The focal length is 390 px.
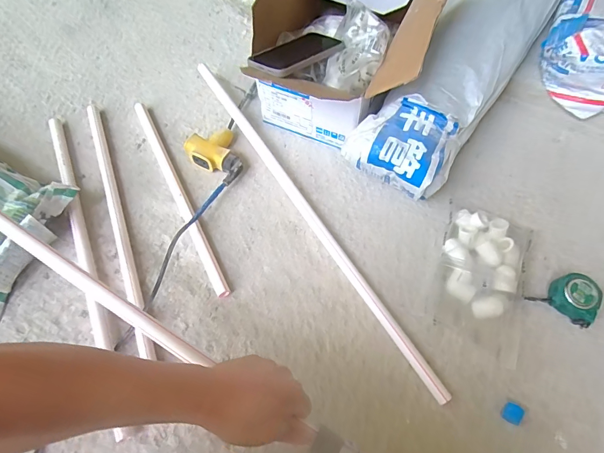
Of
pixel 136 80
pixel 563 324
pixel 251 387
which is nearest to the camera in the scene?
pixel 251 387

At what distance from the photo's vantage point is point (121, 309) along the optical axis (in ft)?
1.680

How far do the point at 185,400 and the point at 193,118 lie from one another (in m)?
0.596

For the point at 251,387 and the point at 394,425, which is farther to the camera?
the point at 394,425

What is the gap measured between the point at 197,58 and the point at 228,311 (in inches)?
23.20

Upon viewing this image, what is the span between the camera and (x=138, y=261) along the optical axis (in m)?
0.660

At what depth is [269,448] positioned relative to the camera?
52.8 cm

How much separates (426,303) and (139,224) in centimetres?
49.5

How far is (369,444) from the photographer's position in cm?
52.3

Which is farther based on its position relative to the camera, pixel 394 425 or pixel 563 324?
pixel 563 324

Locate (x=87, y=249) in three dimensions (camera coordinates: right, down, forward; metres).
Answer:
(-0.361, 0.039, 0.667)

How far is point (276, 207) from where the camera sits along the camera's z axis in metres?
0.699

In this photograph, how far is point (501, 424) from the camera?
525 mm

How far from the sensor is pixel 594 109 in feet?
2.426

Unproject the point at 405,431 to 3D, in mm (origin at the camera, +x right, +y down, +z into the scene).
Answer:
(141, 278, 530)

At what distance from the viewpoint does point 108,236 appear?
67.1cm

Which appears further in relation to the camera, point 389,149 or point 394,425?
point 389,149

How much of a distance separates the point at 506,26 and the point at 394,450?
0.767 meters

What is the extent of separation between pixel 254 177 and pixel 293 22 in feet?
0.981

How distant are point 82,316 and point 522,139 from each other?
0.837m

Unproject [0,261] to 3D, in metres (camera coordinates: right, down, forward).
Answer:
(-0.459, 0.054, 0.604)

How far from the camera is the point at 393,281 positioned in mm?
624

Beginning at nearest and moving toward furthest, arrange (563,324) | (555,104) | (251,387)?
(251,387)
(563,324)
(555,104)
